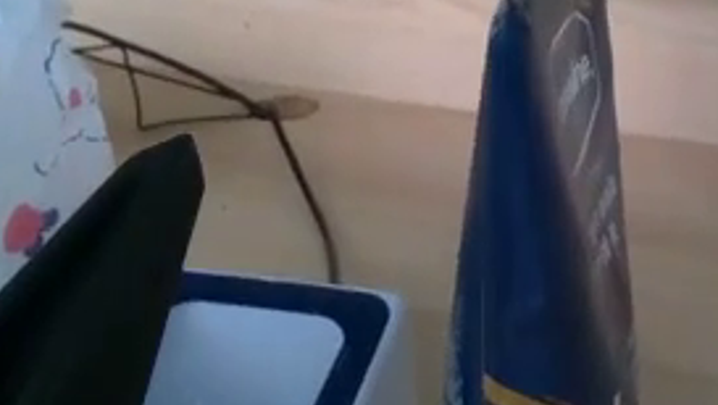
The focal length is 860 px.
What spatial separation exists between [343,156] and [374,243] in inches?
4.33

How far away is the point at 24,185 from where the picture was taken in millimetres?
394

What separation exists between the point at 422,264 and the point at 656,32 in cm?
20.9

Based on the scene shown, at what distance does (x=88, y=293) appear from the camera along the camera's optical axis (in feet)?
0.295

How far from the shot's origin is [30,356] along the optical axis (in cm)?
8.4

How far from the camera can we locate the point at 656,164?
0.495m

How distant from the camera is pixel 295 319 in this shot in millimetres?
270

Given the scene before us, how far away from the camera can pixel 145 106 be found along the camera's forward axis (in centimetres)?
63.0

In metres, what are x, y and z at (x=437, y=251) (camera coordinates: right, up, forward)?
(0.041, -0.025, 0.435)

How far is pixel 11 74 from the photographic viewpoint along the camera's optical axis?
0.395 metres

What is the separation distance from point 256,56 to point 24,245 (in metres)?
0.289

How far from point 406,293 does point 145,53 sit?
1.050 feet

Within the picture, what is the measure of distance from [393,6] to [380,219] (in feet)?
0.581

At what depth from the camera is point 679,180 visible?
18.69 inches

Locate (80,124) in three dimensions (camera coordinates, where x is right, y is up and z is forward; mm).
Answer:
(-130, 37, 429)

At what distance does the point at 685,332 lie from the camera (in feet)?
1.164

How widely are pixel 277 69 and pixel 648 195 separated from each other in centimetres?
29.9

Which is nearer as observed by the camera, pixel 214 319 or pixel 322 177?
pixel 214 319

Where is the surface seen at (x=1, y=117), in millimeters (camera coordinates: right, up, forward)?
(-148, 36, 383)
